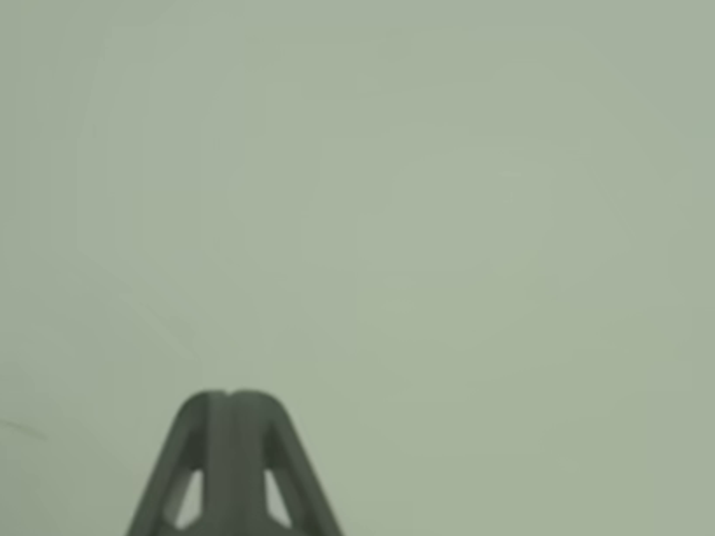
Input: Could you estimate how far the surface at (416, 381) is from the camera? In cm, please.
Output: approx. 64.4 cm
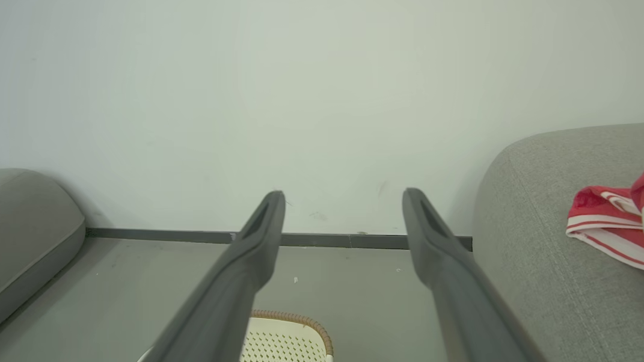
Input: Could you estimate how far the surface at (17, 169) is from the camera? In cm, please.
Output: approx. 95.3 cm
